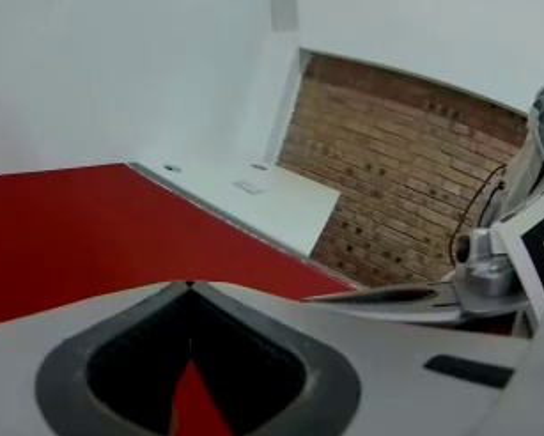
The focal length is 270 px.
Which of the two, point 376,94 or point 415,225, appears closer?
point 376,94

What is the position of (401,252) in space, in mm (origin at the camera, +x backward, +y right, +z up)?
(-1686, 786, -224)

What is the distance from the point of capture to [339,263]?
1.80m

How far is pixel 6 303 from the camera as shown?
221 millimetres

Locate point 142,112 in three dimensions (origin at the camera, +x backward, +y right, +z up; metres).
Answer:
(-0.709, -0.390, 0.321)

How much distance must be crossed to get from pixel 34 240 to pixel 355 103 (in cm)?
163.3

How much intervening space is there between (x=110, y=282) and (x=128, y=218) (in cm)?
19.4

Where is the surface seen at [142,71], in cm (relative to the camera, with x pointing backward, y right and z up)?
(-62.8, -35.9, 42.0)

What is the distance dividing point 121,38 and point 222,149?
0.81 m

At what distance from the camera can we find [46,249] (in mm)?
323

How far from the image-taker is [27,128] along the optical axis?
1.310ft

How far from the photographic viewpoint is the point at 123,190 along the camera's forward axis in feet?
1.93

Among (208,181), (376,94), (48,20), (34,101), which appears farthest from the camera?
(376,94)

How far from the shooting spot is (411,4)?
1.12 meters

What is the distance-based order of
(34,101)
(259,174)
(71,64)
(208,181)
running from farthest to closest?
(259,174), (208,181), (71,64), (34,101)

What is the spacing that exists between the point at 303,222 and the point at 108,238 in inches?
23.33

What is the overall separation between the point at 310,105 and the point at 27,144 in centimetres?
149.7

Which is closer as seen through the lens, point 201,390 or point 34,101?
point 201,390

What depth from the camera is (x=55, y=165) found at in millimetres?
515

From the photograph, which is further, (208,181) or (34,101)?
(208,181)

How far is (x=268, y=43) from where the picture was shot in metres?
1.28

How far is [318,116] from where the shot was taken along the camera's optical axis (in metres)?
1.58

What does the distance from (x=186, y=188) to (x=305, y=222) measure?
15.16 inches
